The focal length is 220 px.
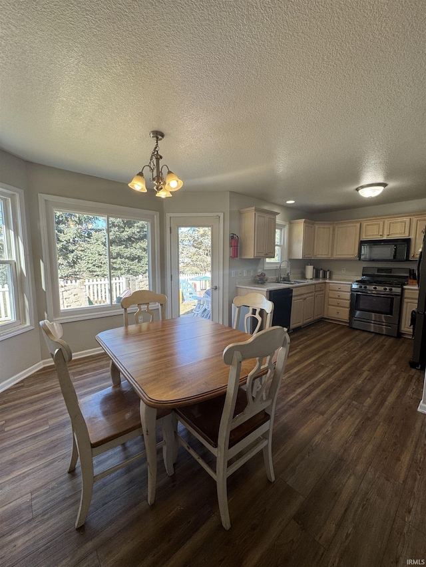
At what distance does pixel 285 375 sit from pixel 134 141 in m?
3.04

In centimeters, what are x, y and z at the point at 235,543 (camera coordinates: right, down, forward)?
(11, 130, 112)

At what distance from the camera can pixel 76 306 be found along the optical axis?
123 inches

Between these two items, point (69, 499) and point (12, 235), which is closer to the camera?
point (69, 499)

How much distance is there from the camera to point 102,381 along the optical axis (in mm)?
2525

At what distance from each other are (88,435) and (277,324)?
3290 millimetres

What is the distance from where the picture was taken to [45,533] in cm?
115

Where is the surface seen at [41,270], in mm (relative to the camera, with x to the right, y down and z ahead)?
(-2148, -167, 2807)

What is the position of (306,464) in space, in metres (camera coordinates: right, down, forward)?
(0.65, 1.26, 1.55)

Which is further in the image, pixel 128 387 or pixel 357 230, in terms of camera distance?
pixel 357 230

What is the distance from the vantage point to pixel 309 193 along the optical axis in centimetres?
390

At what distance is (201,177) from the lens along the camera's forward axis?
3115 mm

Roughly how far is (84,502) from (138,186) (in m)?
2.03

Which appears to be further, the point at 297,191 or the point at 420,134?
the point at 297,191

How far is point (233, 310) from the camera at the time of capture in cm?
246

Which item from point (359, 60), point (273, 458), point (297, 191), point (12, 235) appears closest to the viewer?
point (359, 60)

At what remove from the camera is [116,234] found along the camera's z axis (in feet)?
11.0

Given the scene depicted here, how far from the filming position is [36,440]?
1.75 metres

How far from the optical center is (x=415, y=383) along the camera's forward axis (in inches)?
100

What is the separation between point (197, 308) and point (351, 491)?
115 inches

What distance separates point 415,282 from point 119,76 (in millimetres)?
5199

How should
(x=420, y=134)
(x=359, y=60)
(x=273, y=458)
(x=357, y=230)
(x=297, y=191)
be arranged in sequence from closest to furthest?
(x=359, y=60) < (x=273, y=458) < (x=420, y=134) < (x=297, y=191) < (x=357, y=230)

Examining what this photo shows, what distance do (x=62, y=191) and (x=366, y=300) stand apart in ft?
17.4
